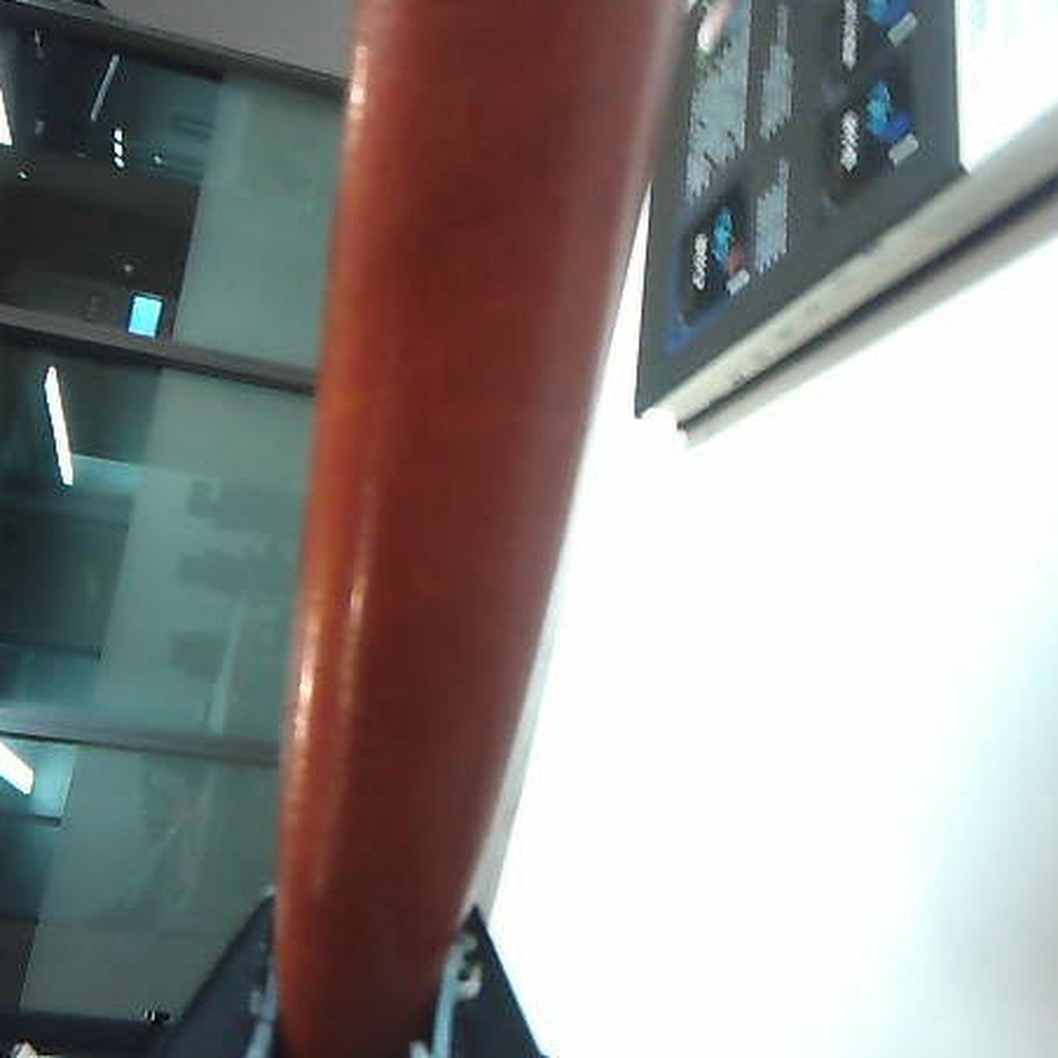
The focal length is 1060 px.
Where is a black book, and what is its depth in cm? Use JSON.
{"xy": [822, 143], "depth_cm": 31.2}
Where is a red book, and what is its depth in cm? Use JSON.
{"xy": [471, 403], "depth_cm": 6.8}
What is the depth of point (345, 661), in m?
0.073
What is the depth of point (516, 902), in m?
0.527
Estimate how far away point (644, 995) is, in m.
0.376
